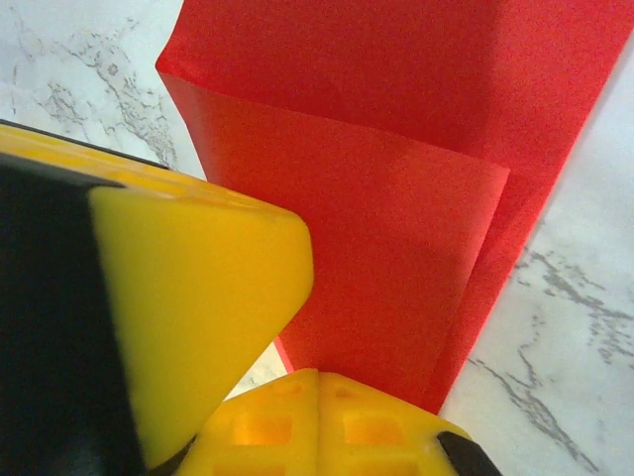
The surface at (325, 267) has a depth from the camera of 8.9 cm.
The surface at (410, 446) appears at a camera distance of 6.0 cm.
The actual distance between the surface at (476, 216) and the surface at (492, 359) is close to 2.7 cm.
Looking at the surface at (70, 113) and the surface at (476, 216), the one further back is the surface at (70, 113).
